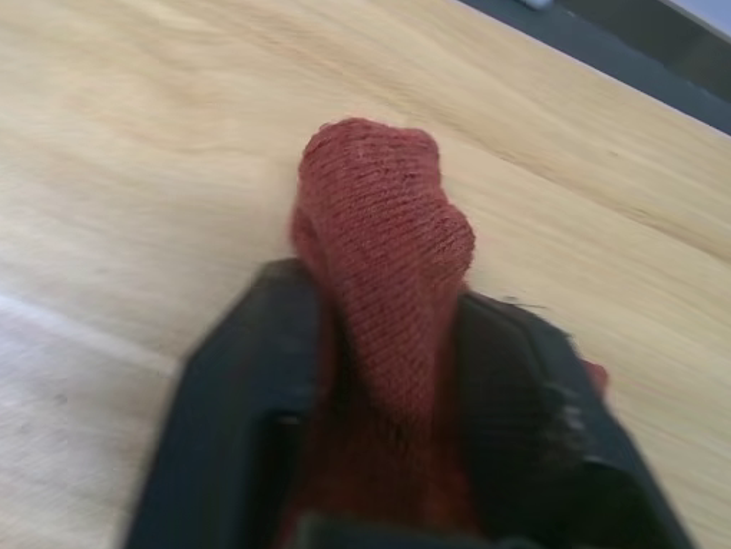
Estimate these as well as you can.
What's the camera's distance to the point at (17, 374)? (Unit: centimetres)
About 9.1 cm from the camera.

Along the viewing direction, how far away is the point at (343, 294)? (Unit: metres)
Its depth is about 0.083 m.

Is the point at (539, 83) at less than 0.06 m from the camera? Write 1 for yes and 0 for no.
0

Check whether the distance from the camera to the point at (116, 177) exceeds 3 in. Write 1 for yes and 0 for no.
1

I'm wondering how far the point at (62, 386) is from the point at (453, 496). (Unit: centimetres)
Best guess: 6.6 cm.

